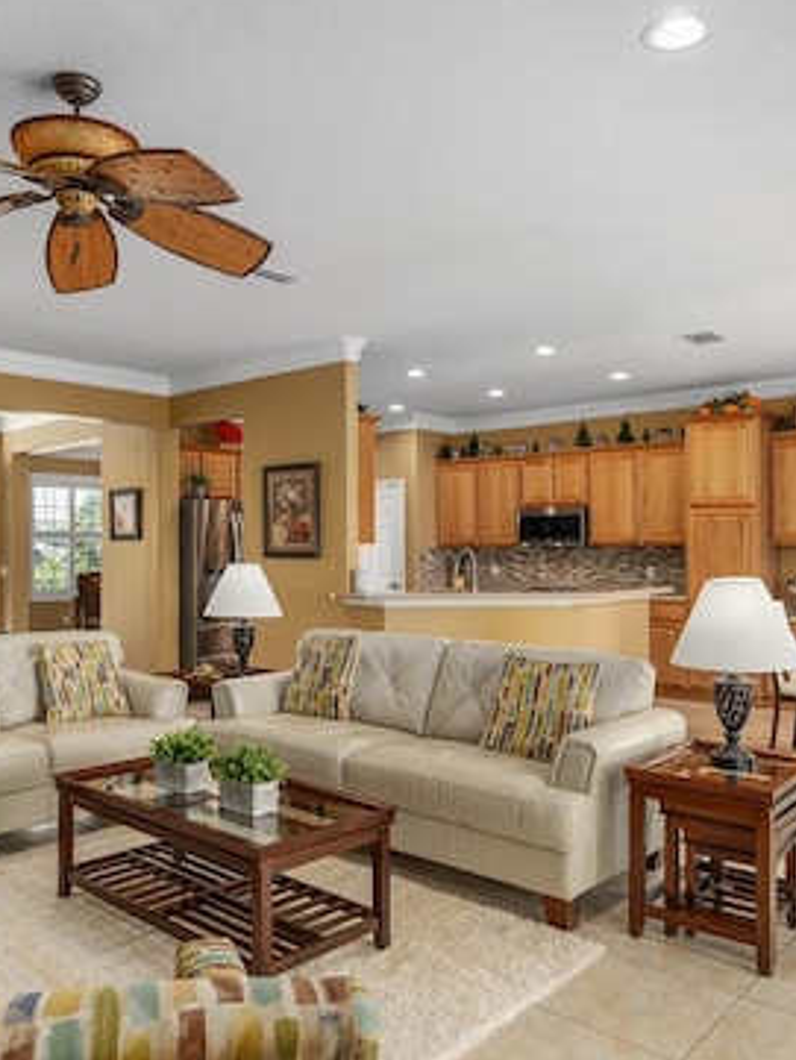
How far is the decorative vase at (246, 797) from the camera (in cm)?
330.9
